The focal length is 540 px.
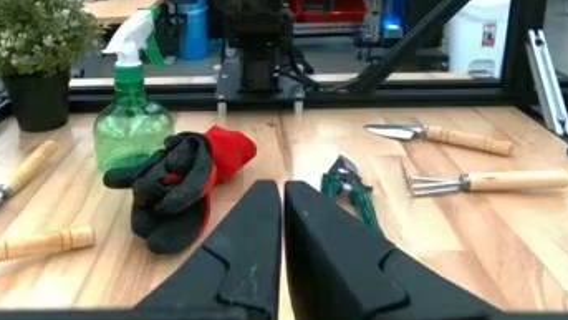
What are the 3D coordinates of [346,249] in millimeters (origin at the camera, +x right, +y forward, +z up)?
(8, 76, -12)

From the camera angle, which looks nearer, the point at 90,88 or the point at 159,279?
the point at 159,279

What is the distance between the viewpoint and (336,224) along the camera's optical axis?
84 millimetres

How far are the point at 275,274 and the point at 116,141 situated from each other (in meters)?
0.464

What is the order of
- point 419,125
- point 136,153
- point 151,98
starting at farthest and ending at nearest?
point 151,98
point 419,125
point 136,153

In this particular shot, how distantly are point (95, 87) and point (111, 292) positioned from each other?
481mm

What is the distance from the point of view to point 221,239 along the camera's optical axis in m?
0.078

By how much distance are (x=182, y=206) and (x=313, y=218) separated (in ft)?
1.139

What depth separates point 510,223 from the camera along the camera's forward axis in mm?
491

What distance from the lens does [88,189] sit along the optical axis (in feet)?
1.747

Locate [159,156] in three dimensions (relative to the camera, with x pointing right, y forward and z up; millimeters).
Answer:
(-117, 496, 3)

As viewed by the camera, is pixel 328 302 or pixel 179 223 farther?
pixel 179 223

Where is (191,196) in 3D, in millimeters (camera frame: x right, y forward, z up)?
(-75, 426, -29)

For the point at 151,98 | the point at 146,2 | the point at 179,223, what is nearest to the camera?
the point at 179,223

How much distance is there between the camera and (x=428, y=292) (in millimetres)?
65

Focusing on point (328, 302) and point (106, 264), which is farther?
point (106, 264)

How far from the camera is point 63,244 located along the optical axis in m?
0.426

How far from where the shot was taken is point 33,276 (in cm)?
40.2

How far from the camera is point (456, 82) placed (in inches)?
32.31

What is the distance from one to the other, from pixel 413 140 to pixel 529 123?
17.4 cm

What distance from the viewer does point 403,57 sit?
748 millimetres

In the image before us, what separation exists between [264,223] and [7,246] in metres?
0.388

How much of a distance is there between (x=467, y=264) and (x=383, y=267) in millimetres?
388
